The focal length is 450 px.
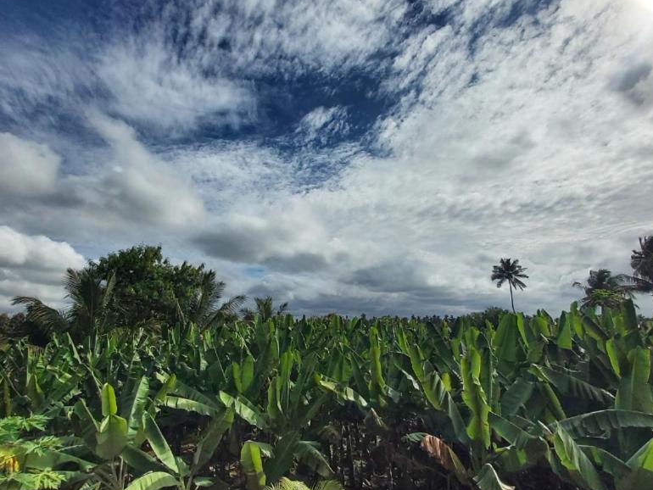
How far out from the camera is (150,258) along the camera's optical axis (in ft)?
114

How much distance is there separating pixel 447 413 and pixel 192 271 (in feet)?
108

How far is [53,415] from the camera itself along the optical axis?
787cm

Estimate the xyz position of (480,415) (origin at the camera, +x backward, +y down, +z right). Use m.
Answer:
(-5.92, 2.24, 2.00)

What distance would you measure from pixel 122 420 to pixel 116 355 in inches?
294

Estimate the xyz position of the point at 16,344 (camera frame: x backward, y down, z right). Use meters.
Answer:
(-14.85, 3.31, -10.23)

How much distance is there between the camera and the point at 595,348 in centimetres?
779

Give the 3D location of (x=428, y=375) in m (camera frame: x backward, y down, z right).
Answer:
(-6.89, 1.99, 1.55)

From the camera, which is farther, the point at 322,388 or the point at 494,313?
the point at 494,313

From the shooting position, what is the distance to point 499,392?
685 centimetres

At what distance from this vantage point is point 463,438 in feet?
20.9

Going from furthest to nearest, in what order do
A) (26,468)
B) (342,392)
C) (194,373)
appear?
1. (194,373)
2. (342,392)
3. (26,468)

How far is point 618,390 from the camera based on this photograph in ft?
19.2

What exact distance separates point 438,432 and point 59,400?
6.96 meters

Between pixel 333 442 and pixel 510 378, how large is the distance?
12.9 ft

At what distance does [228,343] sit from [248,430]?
2.64 meters

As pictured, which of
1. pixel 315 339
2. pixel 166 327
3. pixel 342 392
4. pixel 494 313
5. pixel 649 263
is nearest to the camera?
pixel 342 392

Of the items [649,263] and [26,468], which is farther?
[649,263]

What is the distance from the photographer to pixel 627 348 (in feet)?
23.3

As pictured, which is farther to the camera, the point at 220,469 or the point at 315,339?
the point at 315,339

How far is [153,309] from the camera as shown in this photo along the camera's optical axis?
32.3 m

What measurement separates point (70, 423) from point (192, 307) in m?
15.4

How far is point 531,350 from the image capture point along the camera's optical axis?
8.11 meters
